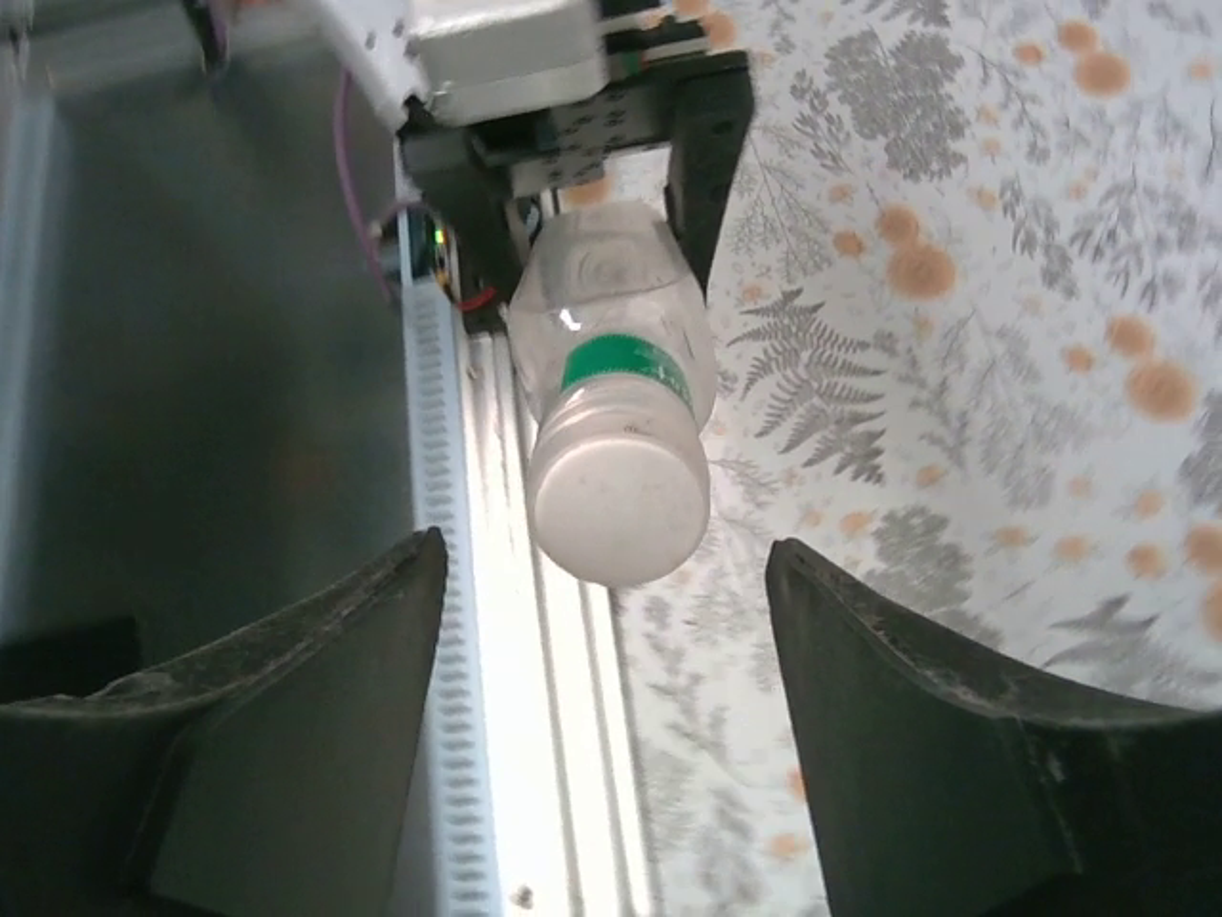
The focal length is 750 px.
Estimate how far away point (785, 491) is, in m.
0.51
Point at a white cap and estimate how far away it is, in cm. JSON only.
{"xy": [617, 478], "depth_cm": 15.7}
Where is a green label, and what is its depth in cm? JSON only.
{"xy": [604, 354], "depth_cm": 19.0}
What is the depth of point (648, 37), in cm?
22.0
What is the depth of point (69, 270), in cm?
65.5
